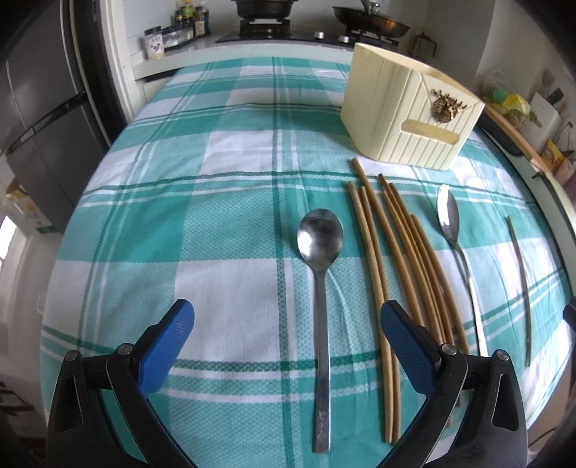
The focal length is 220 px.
Q: Work out how far pixel <320, 420> is from the camera's viewpoint.
A: Roughly 10.6 centimeters
Q: How far apart are pixel <320, 420> and pixel <261, 154> in real space, point to point?
A: Roughly 24.9 centimeters
Q: Between pixel <181, 389> and pixel <261, 154>, how much farther out is the latter?
A: Roughly 12.1 centimeters
